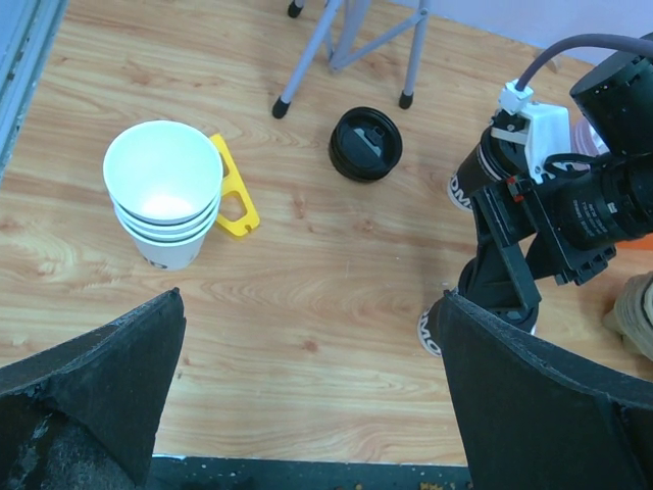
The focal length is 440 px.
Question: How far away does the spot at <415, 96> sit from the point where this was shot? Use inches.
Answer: 27 inches

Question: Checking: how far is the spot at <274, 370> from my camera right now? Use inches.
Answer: 18 inches

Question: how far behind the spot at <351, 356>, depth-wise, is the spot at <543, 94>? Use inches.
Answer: 11 inches

